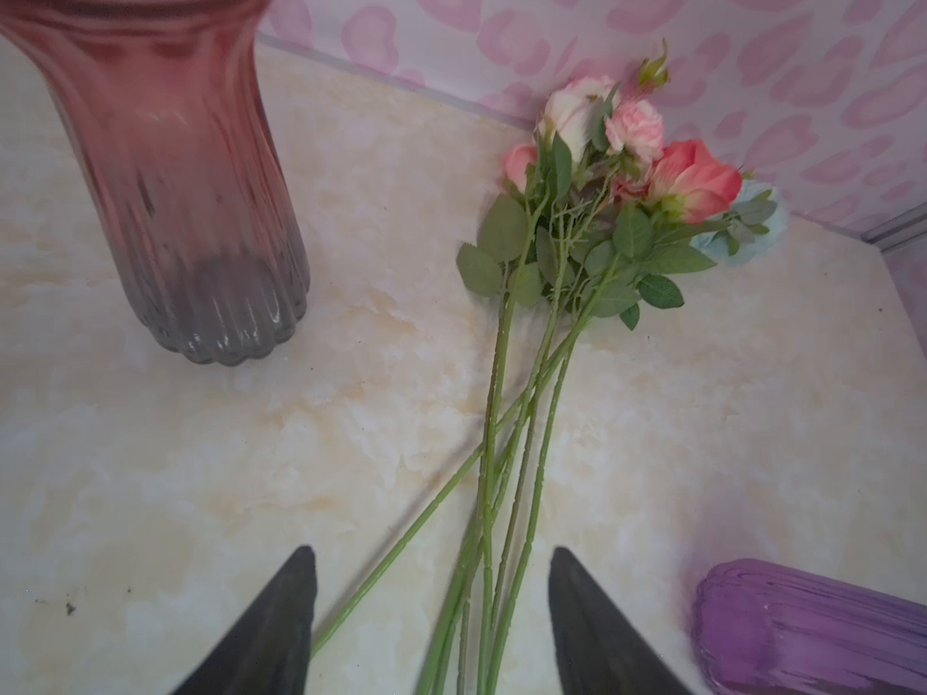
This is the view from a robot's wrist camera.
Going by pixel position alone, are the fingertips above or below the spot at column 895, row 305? Below.
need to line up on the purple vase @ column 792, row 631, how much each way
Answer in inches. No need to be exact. Right: 9in, down: 7in.
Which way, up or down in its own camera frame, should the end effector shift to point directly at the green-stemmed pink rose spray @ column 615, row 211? Up.
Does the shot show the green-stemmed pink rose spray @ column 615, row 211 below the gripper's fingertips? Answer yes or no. No.
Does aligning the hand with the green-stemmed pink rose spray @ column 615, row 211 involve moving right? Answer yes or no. Yes.
